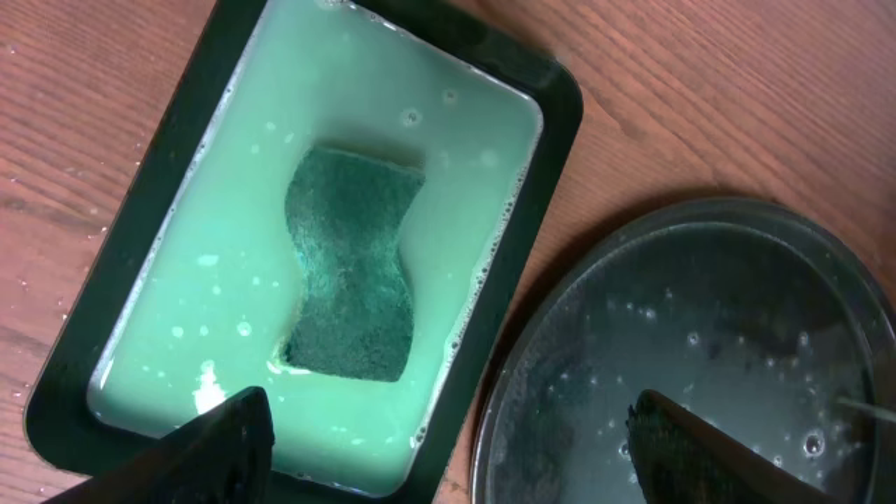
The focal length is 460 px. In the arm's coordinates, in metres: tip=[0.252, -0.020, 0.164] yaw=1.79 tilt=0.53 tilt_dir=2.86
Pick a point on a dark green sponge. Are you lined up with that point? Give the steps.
Dark green sponge: at (353, 191)
Where the gripper would land: (372, 319)
Gap right in the image ≈ -0.010 m
Gap up in the image ≈ 0.066 m
Image right, in the arm's axes = (cos(yaw), sin(yaw)) = (cos(1.79), sin(1.79)) = (-0.217, 0.976)
Image up, in the arm's axes = (-sin(yaw), cos(yaw)) = (-0.976, -0.217)
Move = gap right × image right + gap up × image up = -0.010 × (-0.217, 0.976) + 0.066 × (-0.976, -0.217) = (-0.062, -0.024) m
New position = tip + move = (0.252, -0.020) + (-0.062, -0.024) = (0.190, -0.044) m
Length of the move = √((-0.062)² + (-0.024)²) = 0.066 m
Lined up (within 0.02 m)? 0.066 ≥ 0.02, so no
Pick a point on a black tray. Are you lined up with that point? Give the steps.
Black tray: at (86, 447)
Where the gripper would land: (372, 319)
Gap right in the image ≈ -0.130 m
Gap up in the image ≈ -0.056 m
Image right, in the arm's axes = (cos(yaw), sin(yaw)) = (cos(1.79), sin(1.79)) = (-0.217, 0.976)
Image up, in the arm's axes = (-sin(yaw), cos(yaw)) = (-0.976, -0.217)
Move = gap right × image right + gap up × image up = -0.130 × (-0.217, 0.976) + (-0.056) × (-0.976, -0.217) = (0.083, -0.115) m
New position = tip + move = (0.252, -0.020) + (0.083, -0.115) = (0.335, -0.135) m
Length of the move = √(0.083² + (-0.115)²) = 0.142 m
Lined up (within 0.02 m)? 0.142 ≥ 0.02, so no
